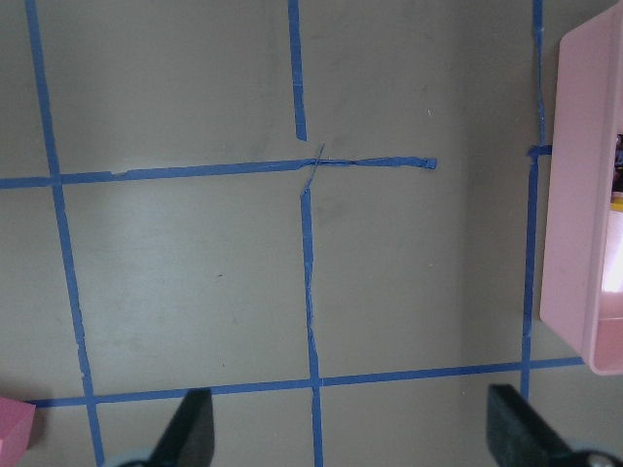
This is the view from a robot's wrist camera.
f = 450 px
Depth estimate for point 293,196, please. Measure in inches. About 18.0 in.
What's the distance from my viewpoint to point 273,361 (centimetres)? Around 48.9 cm.
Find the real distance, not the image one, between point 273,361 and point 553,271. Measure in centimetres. ~30.7 cm
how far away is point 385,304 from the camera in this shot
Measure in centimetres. About 48.3 cm.
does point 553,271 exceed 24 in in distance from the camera No
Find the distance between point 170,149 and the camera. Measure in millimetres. Around 442 mm.
